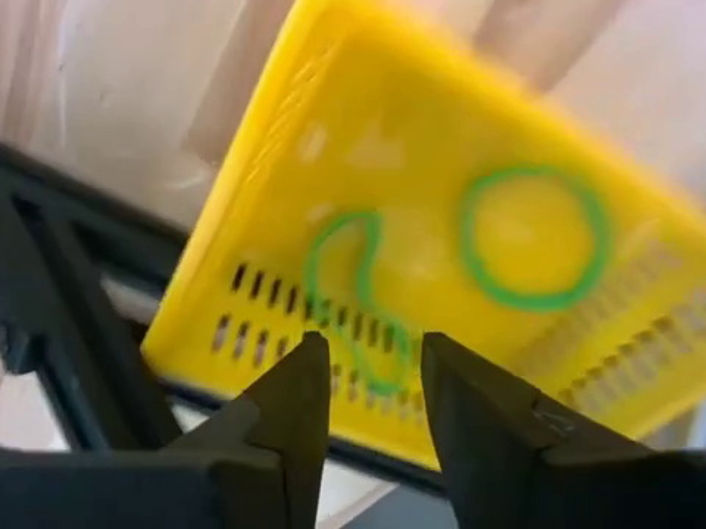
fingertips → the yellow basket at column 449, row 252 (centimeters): 8
